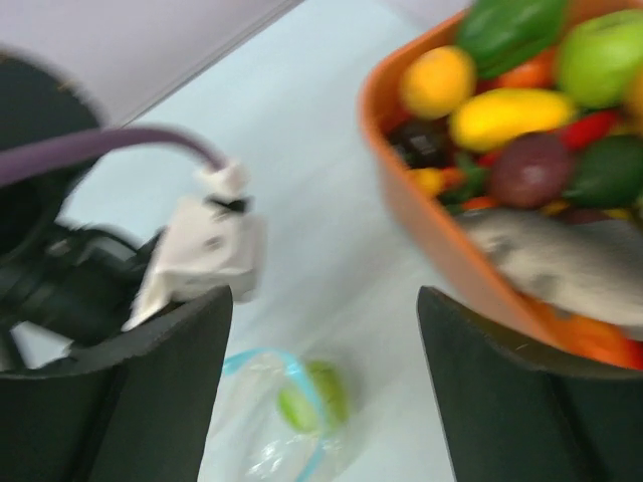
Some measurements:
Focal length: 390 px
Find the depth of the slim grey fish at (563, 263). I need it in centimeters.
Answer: Estimated at 27.0 centimeters.
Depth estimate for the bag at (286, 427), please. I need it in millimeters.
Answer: Roughly 408 millimeters.
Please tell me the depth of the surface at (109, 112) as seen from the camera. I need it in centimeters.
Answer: Somewhere near 65.8 centimeters.
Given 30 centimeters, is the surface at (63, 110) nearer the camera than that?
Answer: yes
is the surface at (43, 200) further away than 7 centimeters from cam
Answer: yes
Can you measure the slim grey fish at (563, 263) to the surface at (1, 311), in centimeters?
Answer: 34.0 centimeters
